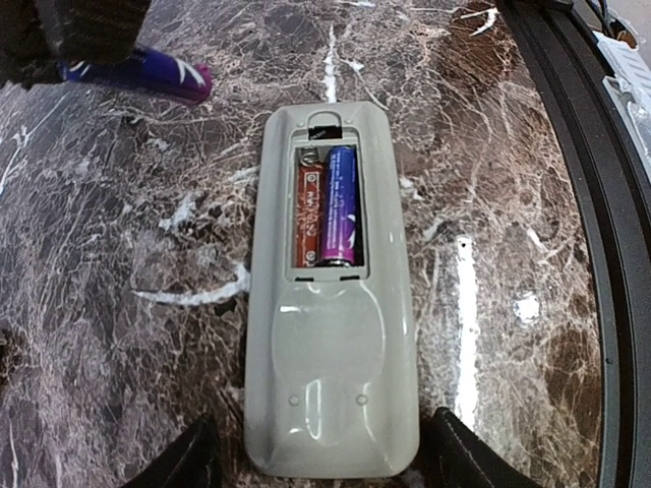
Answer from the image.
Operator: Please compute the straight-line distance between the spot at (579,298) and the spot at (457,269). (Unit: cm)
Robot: around 5.3 cm
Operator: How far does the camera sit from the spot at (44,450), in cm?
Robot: around 9.7 cm
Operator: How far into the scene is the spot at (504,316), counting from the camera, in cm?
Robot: around 10.8 cm
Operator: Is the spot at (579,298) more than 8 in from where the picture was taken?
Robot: no
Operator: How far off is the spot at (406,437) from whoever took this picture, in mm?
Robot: around 80 mm
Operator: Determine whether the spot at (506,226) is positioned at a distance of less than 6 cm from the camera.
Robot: no
